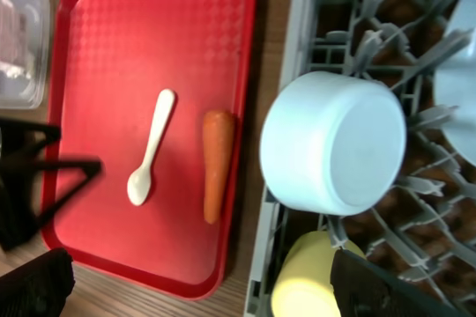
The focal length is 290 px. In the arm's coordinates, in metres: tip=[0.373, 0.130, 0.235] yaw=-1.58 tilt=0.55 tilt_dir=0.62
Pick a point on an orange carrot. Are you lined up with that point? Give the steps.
Orange carrot: pixel (218, 118)
Where the gripper would land: (261, 203)
Gap right in the image ≈ -0.056 m
Gap up in the image ≈ 0.079 m
Image right, in the arm's axes = (cos(yaw), sin(yaw)) = (cos(-1.58), sin(-1.58)) = (-0.009, -1.000)
Image up, in the arm's axes = (-sin(yaw), cos(yaw)) = (1.000, -0.009)
Move = gap right · image right + gap up · image up = -0.056 · (-0.009, -1.000) + 0.079 · (1.000, -0.009) = (0.080, 0.055) m
New position = tip + move = (0.373, 0.130) + (0.080, 0.055) = (0.453, 0.185) m
Distance to move = √(0.080² + 0.055²) = 0.097 m
Lined up (within 0.02 m)? 0.097 ≥ 0.02, so no
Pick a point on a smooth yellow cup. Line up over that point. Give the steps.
Smooth yellow cup: pixel (302, 294)
Where the gripper would land: (261, 203)
Gap right in the image ≈ 0.033 m
Gap up in the image ≈ -0.065 m
Image right, in the arm's axes = (cos(yaw), sin(yaw)) = (cos(-1.58), sin(-1.58)) = (-0.009, -1.000)
Image up, in the arm's axes = (-sin(yaw), cos(yaw)) = (1.000, -0.009)
Move = gap right · image right + gap up · image up = 0.033 · (-0.009, -1.000) + (-0.065) · (1.000, -0.009) = (-0.065, -0.032) m
New position = tip + move = (0.373, 0.130) + (-0.065, -0.032) = (0.308, 0.098) m
Distance to move = √((-0.065)² + (-0.032)²) = 0.072 m
Already lined up (within 0.02 m)? 0.072 ≥ 0.02, so no
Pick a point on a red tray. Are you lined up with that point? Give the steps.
Red tray: pixel (137, 47)
Where the gripper would land: (261, 203)
Gap right in the image ≈ -0.181 m
Gap up in the image ≈ 0.185 m
Image right, in the arm's axes = (cos(yaw), sin(yaw)) = (cos(-1.58), sin(-1.58)) = (-0.009, -1.000)
Image up, in the arm's axes = (-sin(yaw), cos(yaw)) = (1.000, -0.009)
Move = gap right · image right + gap up · image up = -0.181 · (-0.009, -1.000) + 0.185 · (1.000, -0.009) = (0.187, 0.179) m
New position = tip + move = (0.373, 0.130) + (0.187, 0.179) = (0.560, 0.309) m
Distance to move = √(0.187² + 0.179²) = 0.259 m
Lined up (within 0.02 m)? 0.259 ≥ 0.02, so no
